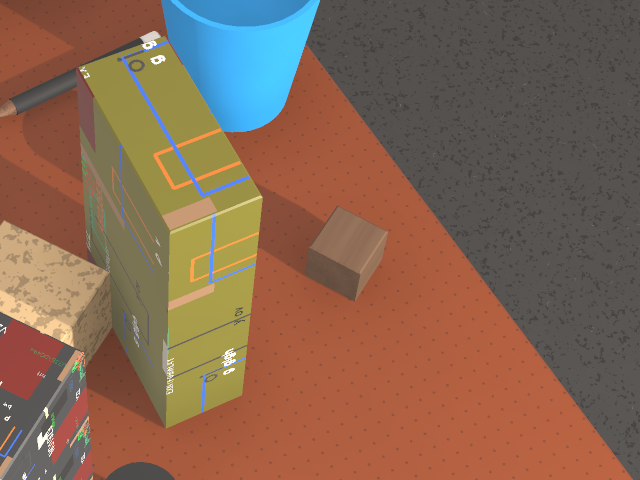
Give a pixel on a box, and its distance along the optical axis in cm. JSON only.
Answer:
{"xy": [168, 227], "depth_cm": 67.6}

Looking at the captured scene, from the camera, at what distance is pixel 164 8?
33.81 inches

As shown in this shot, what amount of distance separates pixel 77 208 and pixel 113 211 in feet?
0.473

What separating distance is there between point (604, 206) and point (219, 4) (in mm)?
886

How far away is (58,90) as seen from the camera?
92.2cm

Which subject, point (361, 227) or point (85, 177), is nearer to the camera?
point (85, 177)

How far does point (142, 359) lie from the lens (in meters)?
0.818

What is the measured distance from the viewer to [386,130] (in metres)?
1.763

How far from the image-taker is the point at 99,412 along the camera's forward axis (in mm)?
832

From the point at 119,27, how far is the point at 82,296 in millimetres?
215

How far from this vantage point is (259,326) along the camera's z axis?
0.865m

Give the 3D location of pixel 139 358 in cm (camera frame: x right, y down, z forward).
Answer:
(-8.8, 5.8, 82.4)

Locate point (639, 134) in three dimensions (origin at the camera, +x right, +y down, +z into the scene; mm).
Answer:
(337, -111, 1788)

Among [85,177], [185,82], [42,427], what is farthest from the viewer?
[85,177]

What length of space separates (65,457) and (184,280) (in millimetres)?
98

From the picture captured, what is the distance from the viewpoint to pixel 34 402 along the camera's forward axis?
1.977 ft

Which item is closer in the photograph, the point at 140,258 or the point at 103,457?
the point at 140,258

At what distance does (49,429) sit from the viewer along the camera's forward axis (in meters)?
0.616
